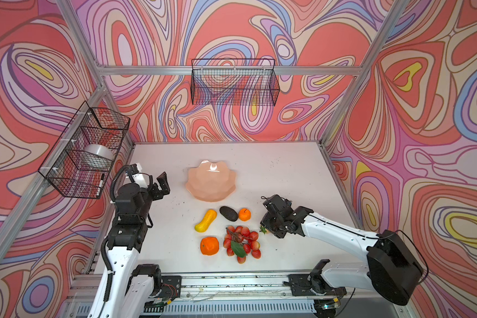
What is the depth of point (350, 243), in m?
0.48
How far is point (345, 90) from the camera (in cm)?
102.8
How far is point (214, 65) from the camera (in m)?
0.94
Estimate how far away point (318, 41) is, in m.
0.85
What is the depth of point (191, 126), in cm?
119.1
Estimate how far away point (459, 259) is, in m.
0.56
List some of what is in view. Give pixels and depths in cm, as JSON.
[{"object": "silver tape roll", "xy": [100, 149], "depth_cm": 76.1}, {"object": "red fake grape bunch", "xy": [240, 241], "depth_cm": 82.2}]
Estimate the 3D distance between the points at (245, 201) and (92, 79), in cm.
90.5
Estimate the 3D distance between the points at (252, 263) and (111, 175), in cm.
65.1
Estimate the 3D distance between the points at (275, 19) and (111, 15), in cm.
63.7
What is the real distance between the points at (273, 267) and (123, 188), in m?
0.65
